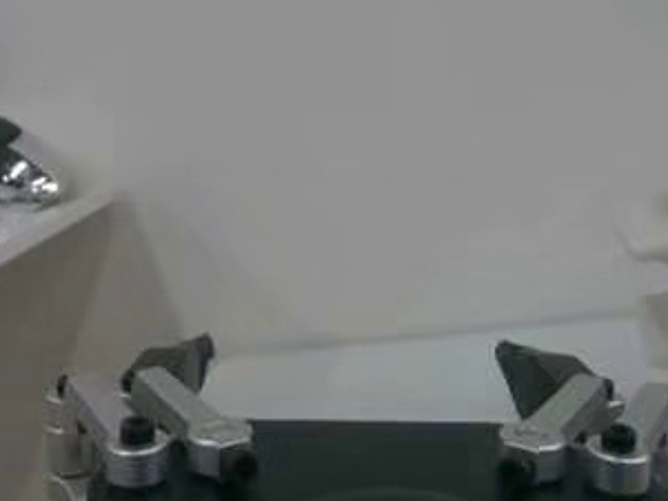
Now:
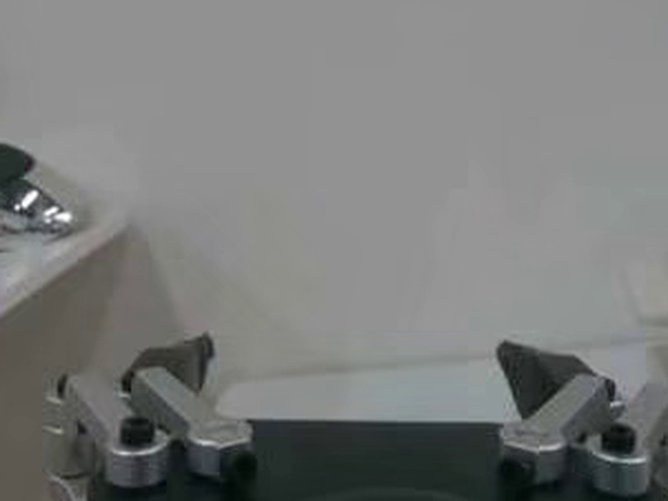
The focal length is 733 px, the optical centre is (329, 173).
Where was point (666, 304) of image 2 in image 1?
[656, 238]
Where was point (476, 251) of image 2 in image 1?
[467, 223]
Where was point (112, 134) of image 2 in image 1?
[100, 105]
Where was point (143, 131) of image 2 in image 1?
[131, 103]
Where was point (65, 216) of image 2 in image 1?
[52, 186]
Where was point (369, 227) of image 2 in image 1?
[360, 198]
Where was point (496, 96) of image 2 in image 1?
[487, 65]
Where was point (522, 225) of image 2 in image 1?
[514, 195]
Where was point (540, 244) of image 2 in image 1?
[532, 215]
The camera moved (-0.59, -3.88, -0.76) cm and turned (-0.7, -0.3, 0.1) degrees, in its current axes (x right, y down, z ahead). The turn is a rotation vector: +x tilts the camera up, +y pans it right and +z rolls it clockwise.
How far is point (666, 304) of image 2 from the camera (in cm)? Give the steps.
In image 1: (656, 238)
Lens distortion: small
Without the rotation = (656, 238) rotated by (0.7, 0.3, -0.1) degrees = (660, 229)
Disparity in y = 229 − 304 = -75 px
Pixels from centre = 229 − 173 = 56 px
Depth = (focal length × move down − pixels from centre × move ahead) ÷ disparity = (733 × (-3.88) − 56 × (-0.76)) ÷ (-75) = (-2844.04 − (-42.56)) ÷ (-75) = -2801.48 ÷ (-75) = 37.4 cm
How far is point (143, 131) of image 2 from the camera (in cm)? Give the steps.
In image 1: (131, 103)
Lens distortion: small
Without the rotation = (131, 103) rotated by (0.7, 0.3, -0.1) degrees = (135, 94)
Disparity in y = 94 − 131 = -37 px
Pixels from centre = 94 − 173 = -79 px
Depth = (focal length × move down − pixels from centre × move ahead) ÷ disparity = (733 × (-3.88) − (-79) × (-0.76)) ÷ (-37) = (-2844.04 − 60.04) ÷ (-37) = -2904.08 ÷ (-37) = 78.5 cm
